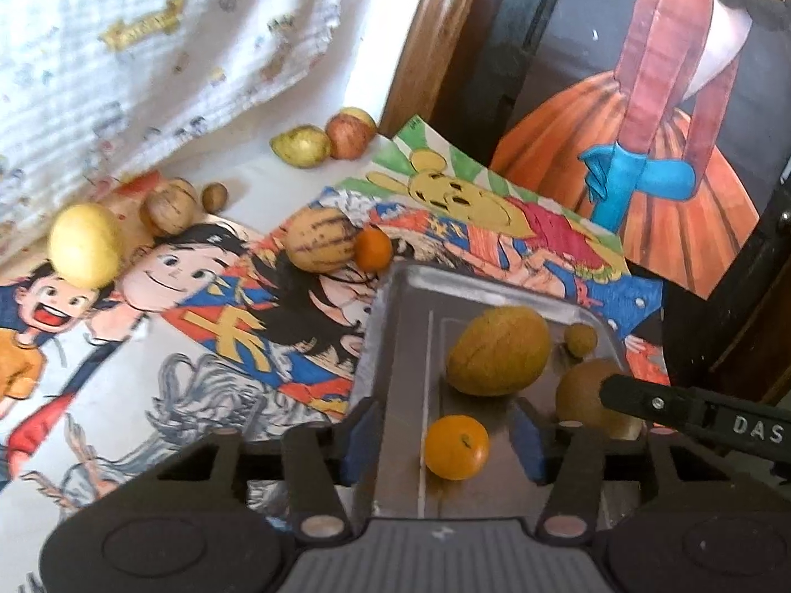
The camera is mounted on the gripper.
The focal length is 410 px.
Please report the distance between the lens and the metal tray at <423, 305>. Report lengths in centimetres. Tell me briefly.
Close to 30.7 centimeters.
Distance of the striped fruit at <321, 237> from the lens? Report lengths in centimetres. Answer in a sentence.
It's roughly 26.9 centimeters from the lens.
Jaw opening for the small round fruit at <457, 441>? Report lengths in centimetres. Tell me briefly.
About 3.0 centimeters, judging by the image.
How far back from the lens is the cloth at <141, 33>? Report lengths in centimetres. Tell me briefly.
Approximately 16.7 centimeters.
